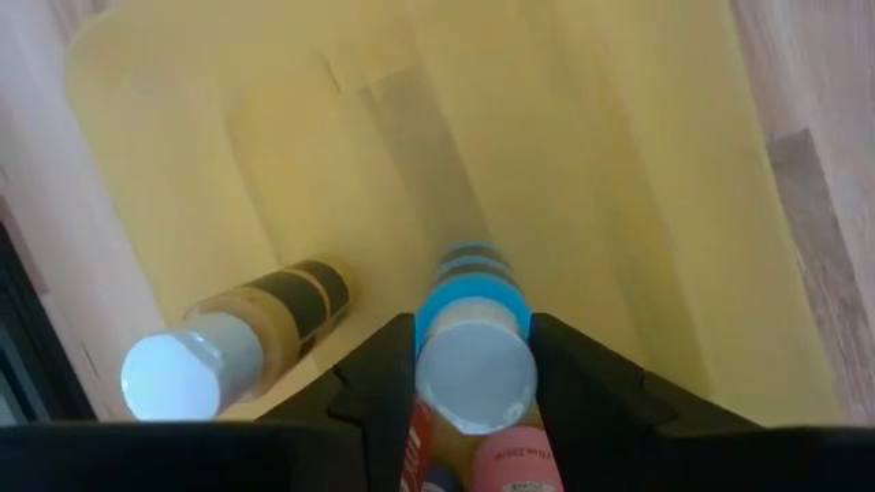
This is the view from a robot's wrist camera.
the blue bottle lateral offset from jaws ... Left 3 millimetres.
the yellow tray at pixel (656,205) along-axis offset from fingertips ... 82 millimetres.
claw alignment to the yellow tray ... Right 79 millimetres, up 10 millimetres.
